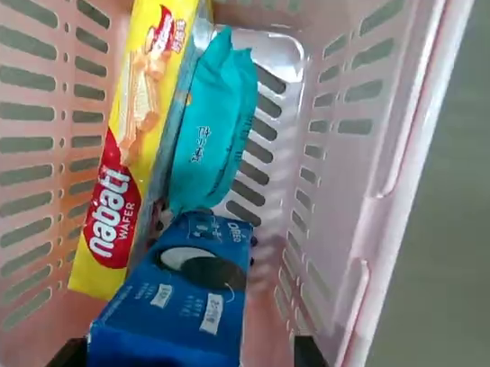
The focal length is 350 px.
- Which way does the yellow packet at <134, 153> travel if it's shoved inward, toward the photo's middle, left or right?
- Right
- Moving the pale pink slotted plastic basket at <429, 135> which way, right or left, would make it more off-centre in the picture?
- Right
